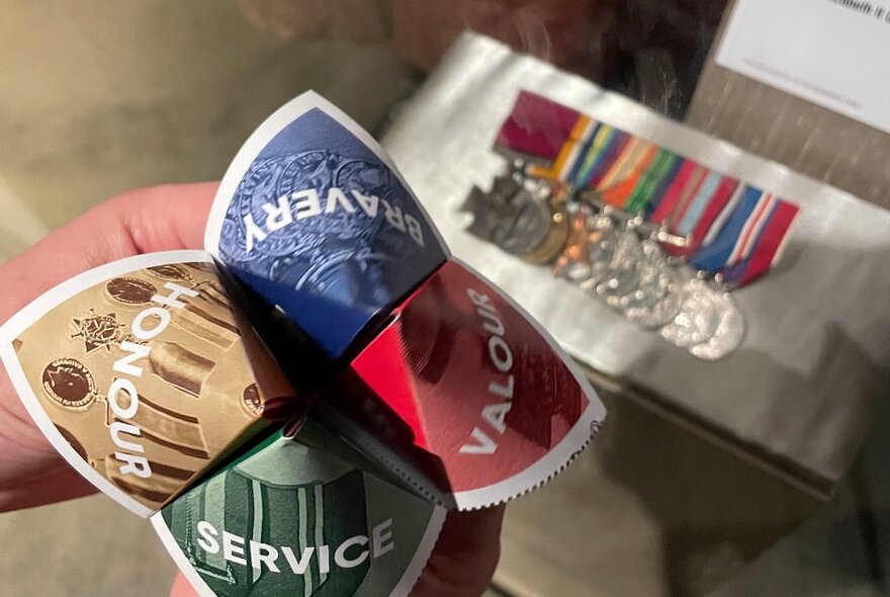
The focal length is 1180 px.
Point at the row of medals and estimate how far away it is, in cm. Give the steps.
Location: (610, 260)
Opposite edges: (474, 187), (743, 335)
Apparent size = √((743 - 474)² + (335 - 187)²) = 307 px
Real size ≈ 14.6 cm
Distance from the camera = focal length × real size / apparent size = 1180 × 14.6 / 307 = 56.1 cm
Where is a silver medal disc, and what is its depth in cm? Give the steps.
Location: (706, 322)
Opposite edges: (683, 286), (726, 353)
Apparent size = √((726 - 683)² + (353 - 286)²) = 80 px
Real size ≈ 3.7 cm
Distance from the camera = focal length × real size / apparent size = 1180 × 3.7 / 80 = 54.6 cm
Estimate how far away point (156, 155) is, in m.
0.547
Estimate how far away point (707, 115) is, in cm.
55.4
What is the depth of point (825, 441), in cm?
52.1
